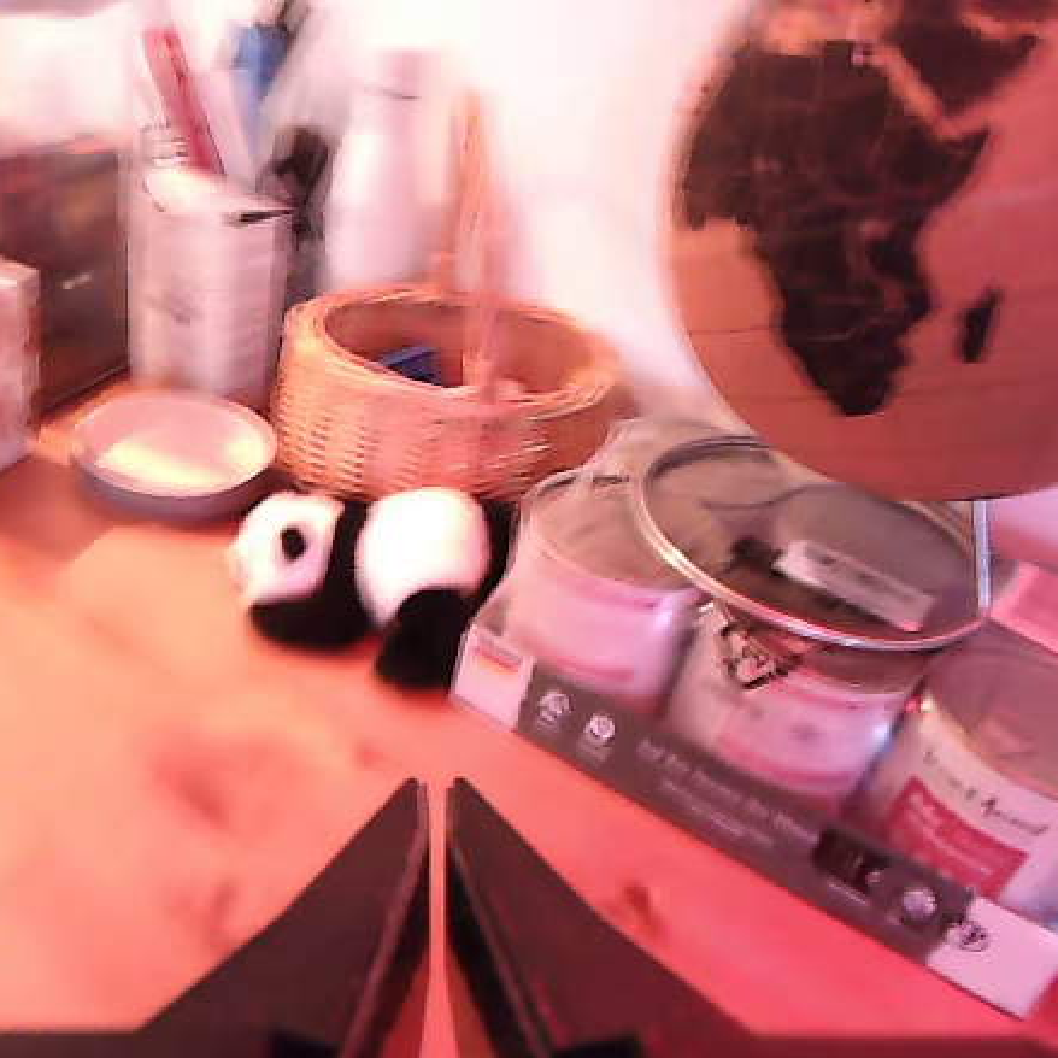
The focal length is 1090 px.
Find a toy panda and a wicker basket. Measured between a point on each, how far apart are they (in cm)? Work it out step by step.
Toy panda: at (331, 572), depth ≈ 61.7 cm
Wicker basket: at (516, 410), depth ≈ 63.5 cm
Gap across the image ≈ 14.3 cm
Depth gap = 63.5 − 61.7 = 1.8 cm
Straight-line distance = √(gap across the image² + depth gap²) = √(14.3² + 1.8²) = 14.4 cm
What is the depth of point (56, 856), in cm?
47.4
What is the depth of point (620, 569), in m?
0.526
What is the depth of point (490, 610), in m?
0.580
